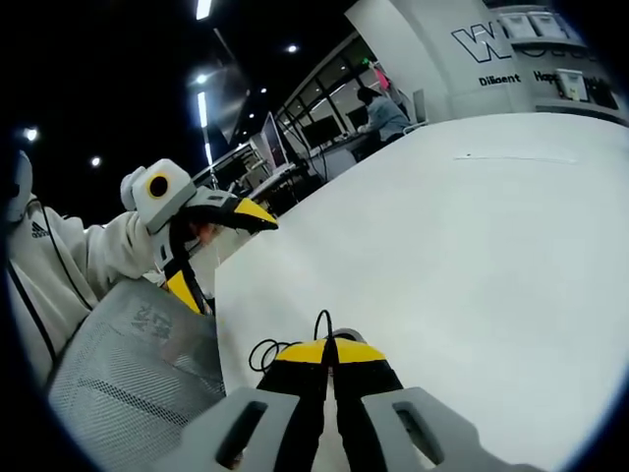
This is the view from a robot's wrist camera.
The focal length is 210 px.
camera to the point at (422, 120) distance pls
Reply in plain English.
Answer:
It's roughly 167cm from the lens.
distance camera the point at (330, 73)
Reply in plain English.
Answer:
305cm, roughly.
Depth ordering question: the point at (206, 119) in front of the point at (406, 123) relative to the camera? Answer yes or no.
Answer:
no
Which is further off, the point at (394, 347) or the point at (205, 351)? Reply in plain English.
Answer:
Probably the point at (205, 351).
the camera and the point at (326, 78) less than 130cm apart? Answer yes or no.
Answer:
no
How far are the point at (205, 351) and the point at (330, 73) from each other? Reply in plain English.
Answer:
Approximately 442cm.
Tell me the distance between the point at (394, 347) and the point at (406, 123). Reply in plain English.
Answer:
Close to 213cm.
